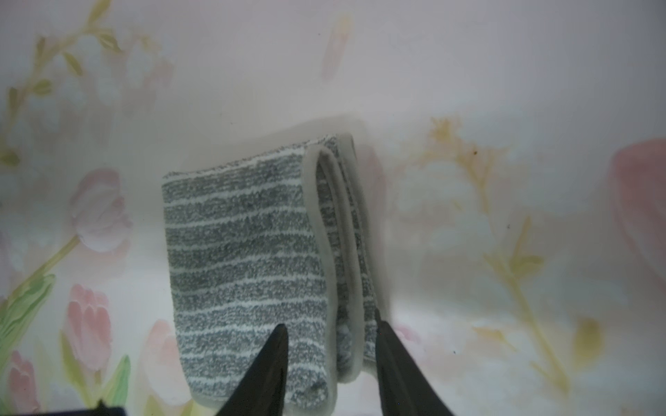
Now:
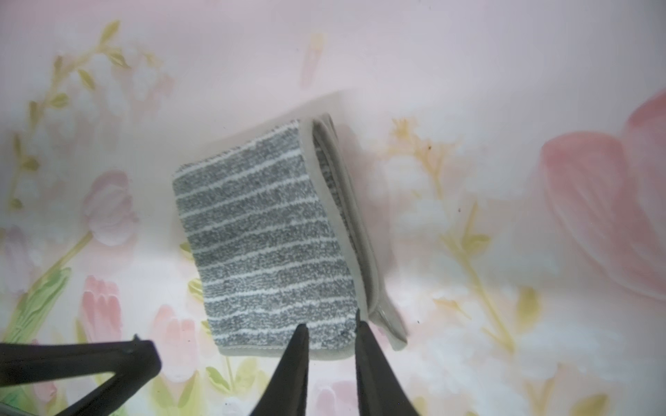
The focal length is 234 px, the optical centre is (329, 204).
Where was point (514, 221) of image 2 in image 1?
[574, 242]
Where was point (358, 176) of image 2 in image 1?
[388, 183]
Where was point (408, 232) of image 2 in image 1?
[445, 250]
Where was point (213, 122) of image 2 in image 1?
[219, 116]
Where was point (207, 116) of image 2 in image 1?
[211, 109]
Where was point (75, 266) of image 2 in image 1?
[60, 273]
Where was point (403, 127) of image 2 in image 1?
[444, 128]
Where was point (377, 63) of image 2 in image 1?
[414, 52]
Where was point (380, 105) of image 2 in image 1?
[416, 102]
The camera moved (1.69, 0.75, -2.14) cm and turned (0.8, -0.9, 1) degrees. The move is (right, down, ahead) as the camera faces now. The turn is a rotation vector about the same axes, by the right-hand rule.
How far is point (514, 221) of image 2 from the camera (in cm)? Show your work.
Match in image 1: (574, 242)
Lens distortion: small
With the camera's turn undone = (574, 242) rotated by (-0.8, 0.9, -1) degrees = (583, 242)
Shift in x = 583 - 514 = 69 px
Pixels from centre = 583 - 329 = 254 px
Depth = (focal length * move right - pixels from centre * move ahead) / shift = (234 * 1.69 - 254 * (-2.14)) / 69 = (395.46 - (-543.56)) / 69 = 939.02 / 69 = 13.6 cm
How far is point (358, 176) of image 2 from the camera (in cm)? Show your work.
Match in image 1: (388, 183)
Lens distortion: small
With the camera's turn undone = (388, 183) rotated by (-0.8, 0.9, -1) degrees = (392, 185)
Shift in x = 392 - 358 = 34 px
Pixels from centre = 392 - 329 = 63 px
Depth = (focal length * move right - pixels from centre * move ahead) / shift = (234 * 1.69 - 63 * (-2.14)) / 34 = (395.46 - (-134.82)) / 34 = 530.28 / 34 = 15.6 cm
